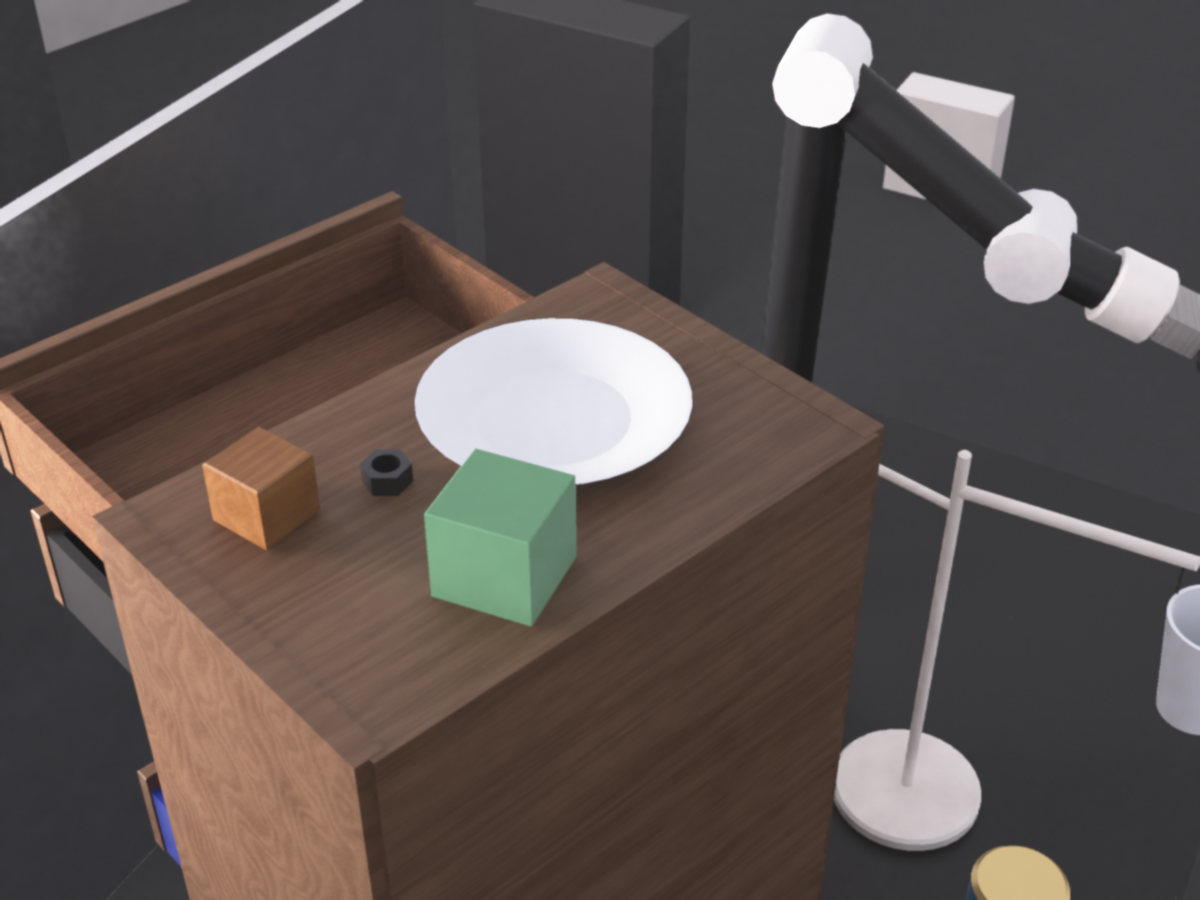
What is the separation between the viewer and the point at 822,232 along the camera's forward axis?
4.767 feet

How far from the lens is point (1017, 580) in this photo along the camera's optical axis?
1.677m

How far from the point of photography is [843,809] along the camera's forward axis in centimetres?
143.6

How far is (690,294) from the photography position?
3438 millimetres

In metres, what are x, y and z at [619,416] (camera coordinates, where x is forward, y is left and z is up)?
(0.995, -0.012, 0.020)

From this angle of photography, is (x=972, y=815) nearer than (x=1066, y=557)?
Yes

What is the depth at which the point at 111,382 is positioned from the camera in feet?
3.710

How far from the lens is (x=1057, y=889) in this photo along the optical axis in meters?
1.252

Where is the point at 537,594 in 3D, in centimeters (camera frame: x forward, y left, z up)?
(85.7, 3.2, -7.5)

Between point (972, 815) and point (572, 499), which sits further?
point (972, 815)

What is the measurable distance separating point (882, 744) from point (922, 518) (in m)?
0.337

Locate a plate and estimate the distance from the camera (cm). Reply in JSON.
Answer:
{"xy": [556, 397], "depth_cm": 101.0}

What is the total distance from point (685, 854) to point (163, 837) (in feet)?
1.403

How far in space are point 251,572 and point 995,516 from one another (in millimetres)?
1052

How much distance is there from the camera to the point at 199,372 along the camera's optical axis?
1180 millimetres

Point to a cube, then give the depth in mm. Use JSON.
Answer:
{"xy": [502, 536], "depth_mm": 830}

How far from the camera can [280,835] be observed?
92.4 cm

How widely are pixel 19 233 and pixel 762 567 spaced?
0.790 metres

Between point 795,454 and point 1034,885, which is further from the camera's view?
point 1034,885
